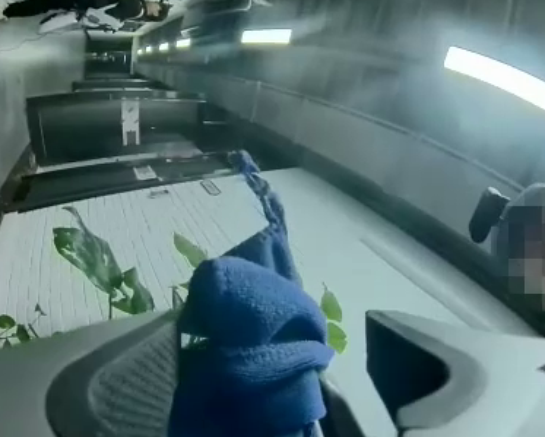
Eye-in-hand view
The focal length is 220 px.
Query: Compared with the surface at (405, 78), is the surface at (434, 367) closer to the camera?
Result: Yes.
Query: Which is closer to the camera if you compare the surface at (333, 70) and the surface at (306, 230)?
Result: surface at (306, 230)
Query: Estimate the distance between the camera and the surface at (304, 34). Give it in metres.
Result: 2.6
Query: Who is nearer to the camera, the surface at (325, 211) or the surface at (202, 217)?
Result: surface at (202, 217)
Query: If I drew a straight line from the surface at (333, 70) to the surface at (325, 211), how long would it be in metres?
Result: 1.9
